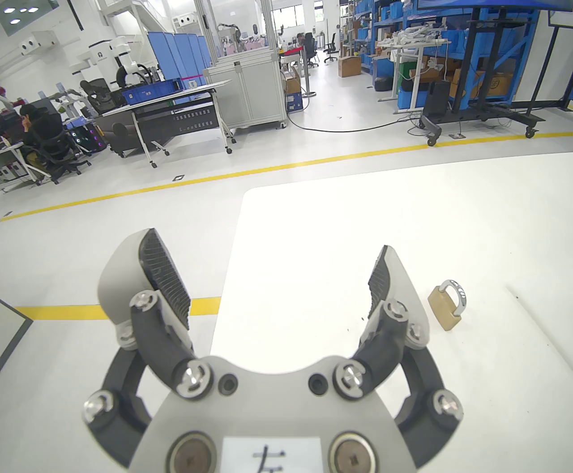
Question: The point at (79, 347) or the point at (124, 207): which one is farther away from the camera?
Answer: The point at (124, 207).

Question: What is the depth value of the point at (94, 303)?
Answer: 1.40 meters.

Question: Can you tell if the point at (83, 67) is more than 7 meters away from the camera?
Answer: No.

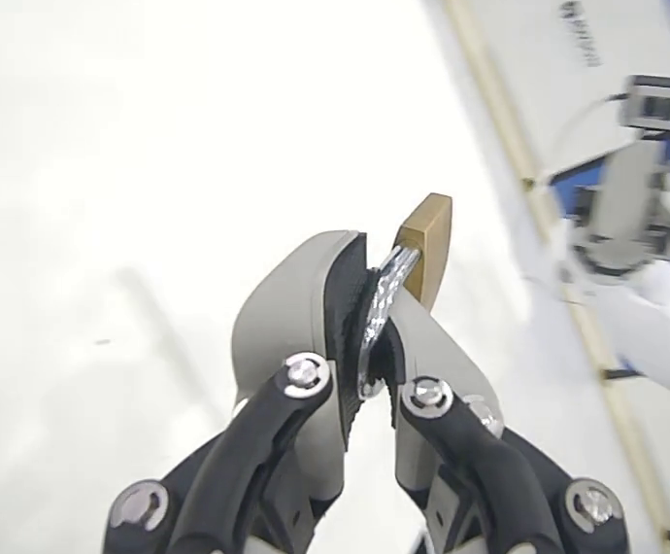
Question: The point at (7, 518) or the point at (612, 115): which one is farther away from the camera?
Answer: The point at (612, 115).

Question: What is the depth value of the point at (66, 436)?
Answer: 0.21 meters.

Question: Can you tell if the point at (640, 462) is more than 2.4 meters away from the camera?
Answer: Yes.

